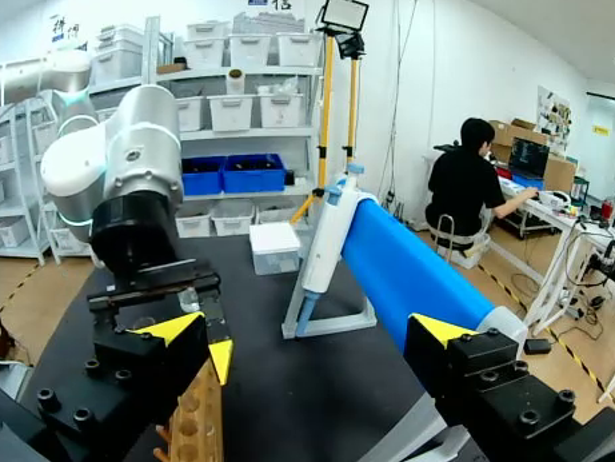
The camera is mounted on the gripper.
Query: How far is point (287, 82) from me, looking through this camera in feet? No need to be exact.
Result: 5 feet
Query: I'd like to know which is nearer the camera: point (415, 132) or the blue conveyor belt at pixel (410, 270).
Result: the blue conveyor belt at pixel (410, 270)
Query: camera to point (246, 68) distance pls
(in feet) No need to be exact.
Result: 5 feet
